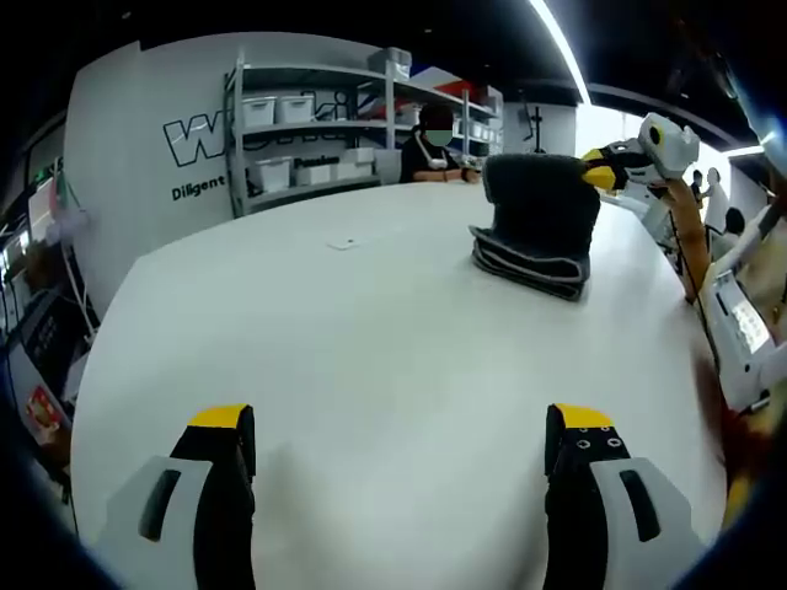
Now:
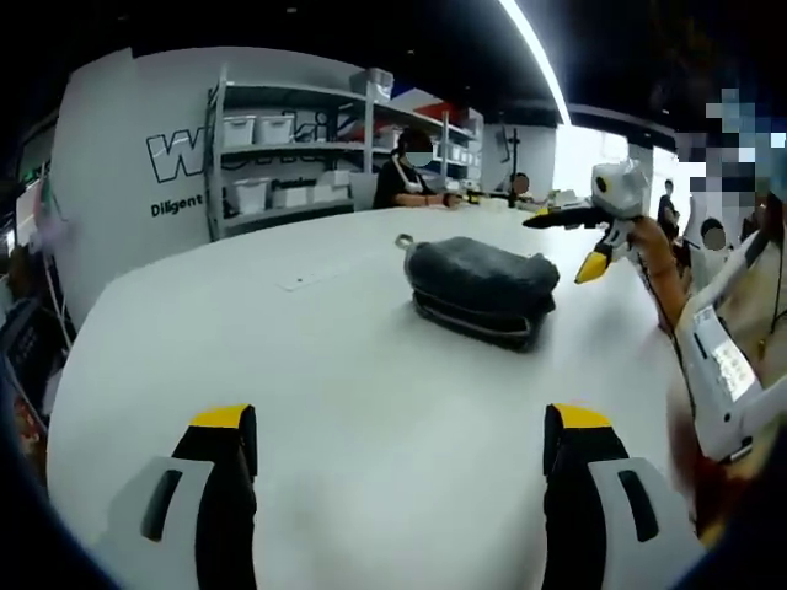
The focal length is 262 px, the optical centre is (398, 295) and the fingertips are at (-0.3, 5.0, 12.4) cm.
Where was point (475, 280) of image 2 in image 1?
[528, 229]
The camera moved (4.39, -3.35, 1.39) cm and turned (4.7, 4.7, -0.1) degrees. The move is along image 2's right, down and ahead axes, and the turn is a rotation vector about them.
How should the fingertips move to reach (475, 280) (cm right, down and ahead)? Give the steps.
Same point in image 1: (528, 229)
Lens distortion: too large to triangulate
Depth by eye: about 25.1 cm
Right of the camera: about 7.6 cm
Down from the camera: about -1.5 cm
From the fingertips = (right, down, depth) - fingertips = (7.6, -1.5, 25.1) - (-0.3, 5.0, 12.4) = (7.9, -6.5, 12.7) cm
If I closed now, would that point be between the fingertips? no
